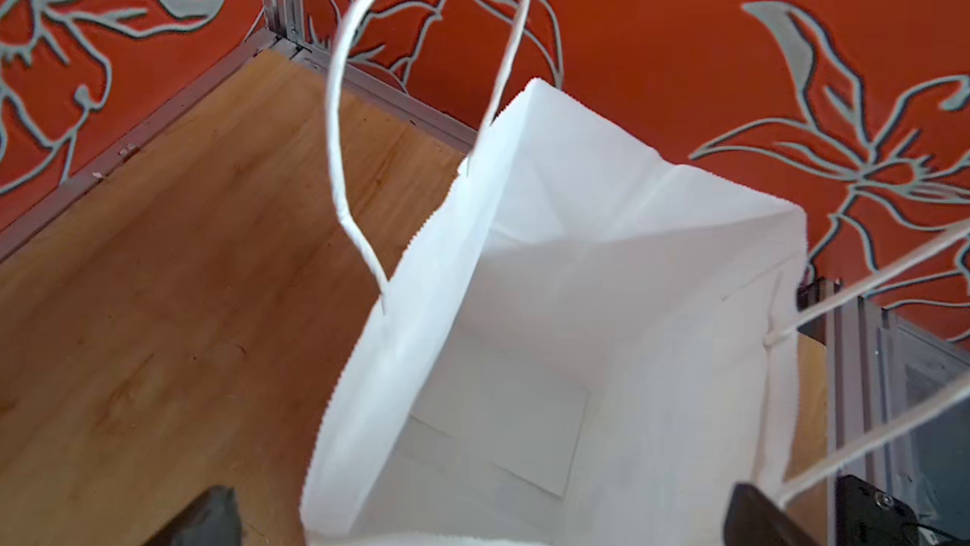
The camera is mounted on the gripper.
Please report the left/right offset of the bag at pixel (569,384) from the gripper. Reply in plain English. The side offset from the fingertips to the bag at pixel (569,384) works out to 82 millimetres to the right.
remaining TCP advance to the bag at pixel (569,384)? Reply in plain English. The approach-axis offset between the TCP and the bag at pixel (569,384) is 288 millimetres.
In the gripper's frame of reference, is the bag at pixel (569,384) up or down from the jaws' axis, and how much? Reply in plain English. The up/down move of the end effector in its own frame that lines it up with the bag at pixel (569,384) is 246 millimetres down.
